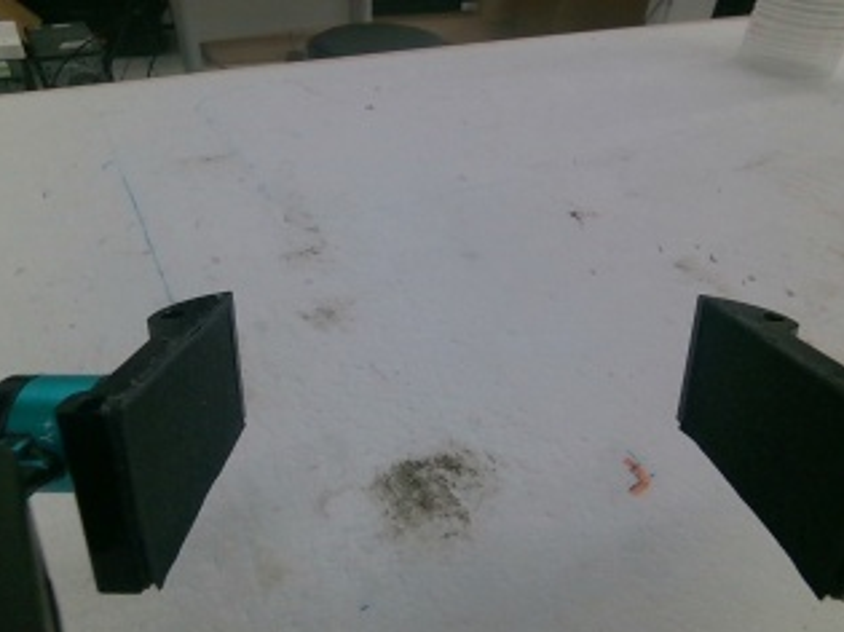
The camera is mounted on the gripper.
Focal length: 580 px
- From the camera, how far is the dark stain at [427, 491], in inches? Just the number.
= 5.8
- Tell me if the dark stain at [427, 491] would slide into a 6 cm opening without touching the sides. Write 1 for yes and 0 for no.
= 1
